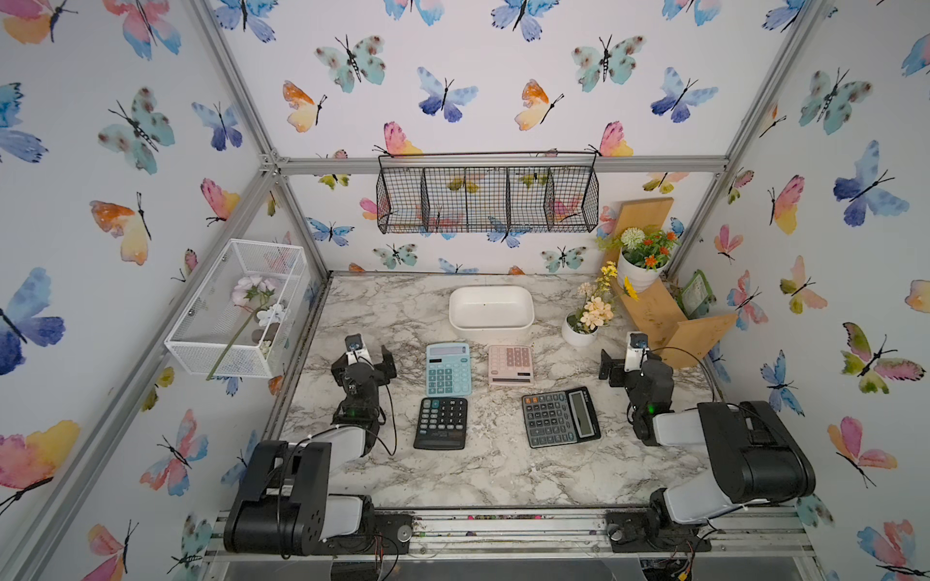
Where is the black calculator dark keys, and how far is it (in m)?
(440, 423), 0.884 m
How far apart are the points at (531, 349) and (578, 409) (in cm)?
21.4
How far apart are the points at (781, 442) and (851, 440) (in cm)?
33.1
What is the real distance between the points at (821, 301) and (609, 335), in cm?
47.3
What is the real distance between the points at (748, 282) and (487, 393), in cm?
71.5
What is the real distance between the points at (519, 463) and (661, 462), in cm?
33.1
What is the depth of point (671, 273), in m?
1.246
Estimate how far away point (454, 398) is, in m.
0.934
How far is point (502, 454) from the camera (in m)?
0.859
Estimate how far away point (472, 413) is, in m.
0.928
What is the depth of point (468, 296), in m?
1.098
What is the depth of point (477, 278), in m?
1.234
